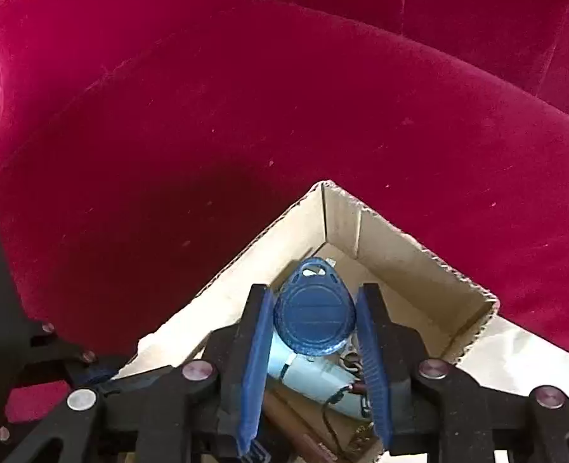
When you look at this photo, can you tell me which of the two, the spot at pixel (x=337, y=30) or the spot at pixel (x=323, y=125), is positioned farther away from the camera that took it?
the spot at pixel (x=337, y=30)

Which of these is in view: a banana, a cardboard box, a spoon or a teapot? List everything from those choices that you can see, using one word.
Box

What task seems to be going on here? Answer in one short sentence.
A gripper is holding a small item over an open box, either picking it up or putting it in.

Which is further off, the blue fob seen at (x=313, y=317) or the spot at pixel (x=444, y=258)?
the spot at pixel (x=444, y=258)

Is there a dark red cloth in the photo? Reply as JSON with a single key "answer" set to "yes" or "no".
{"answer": "yes"}

